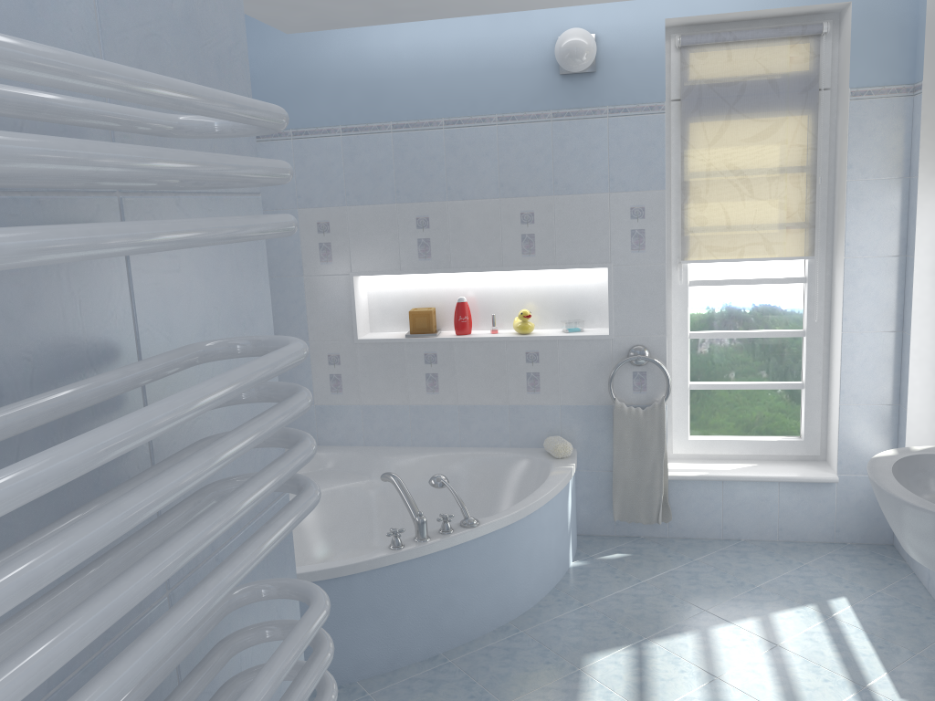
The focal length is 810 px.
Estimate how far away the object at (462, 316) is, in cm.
402.2
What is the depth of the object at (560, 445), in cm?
386.5
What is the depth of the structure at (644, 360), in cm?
380.7
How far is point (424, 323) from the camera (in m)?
4.02
